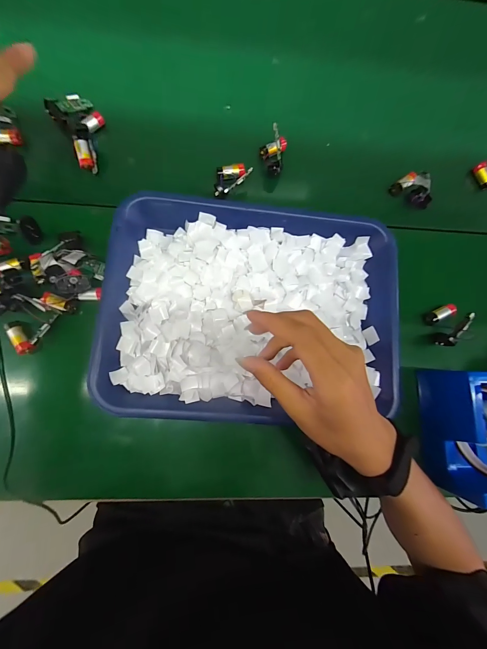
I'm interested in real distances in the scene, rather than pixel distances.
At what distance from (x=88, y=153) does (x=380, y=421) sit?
43.5 centimetres

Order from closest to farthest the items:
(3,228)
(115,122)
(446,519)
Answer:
(446,519), (3,228), (115,122)

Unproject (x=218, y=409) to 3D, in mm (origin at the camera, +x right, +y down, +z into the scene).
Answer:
(-26, 92, 298)

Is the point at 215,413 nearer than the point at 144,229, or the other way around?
the point at 215,413

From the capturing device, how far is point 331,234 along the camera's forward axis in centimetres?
35.1

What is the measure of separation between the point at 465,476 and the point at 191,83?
583 millimetres

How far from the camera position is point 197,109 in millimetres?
397

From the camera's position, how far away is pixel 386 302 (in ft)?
1.10

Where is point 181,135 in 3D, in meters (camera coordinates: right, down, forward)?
(-0.091, -0.277, 0.406)

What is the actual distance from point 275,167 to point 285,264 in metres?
0.13

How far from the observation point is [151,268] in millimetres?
321

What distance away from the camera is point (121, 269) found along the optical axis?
315 mm

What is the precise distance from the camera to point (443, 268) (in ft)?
1.37

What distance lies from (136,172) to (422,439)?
51.8cm

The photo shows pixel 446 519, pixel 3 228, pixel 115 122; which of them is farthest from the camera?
pixel 115 122

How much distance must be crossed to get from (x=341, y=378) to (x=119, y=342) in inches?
9.34

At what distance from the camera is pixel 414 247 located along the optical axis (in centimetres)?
47.3

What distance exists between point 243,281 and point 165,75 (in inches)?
12.09

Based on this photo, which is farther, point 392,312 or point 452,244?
point 452,244

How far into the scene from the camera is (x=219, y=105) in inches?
15.68

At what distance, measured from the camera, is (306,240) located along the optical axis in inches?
13.88

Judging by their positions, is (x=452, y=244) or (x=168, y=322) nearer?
(x=168, y=322)

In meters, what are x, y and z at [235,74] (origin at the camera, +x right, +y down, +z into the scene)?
(-0.011, -0.346, 0.385)
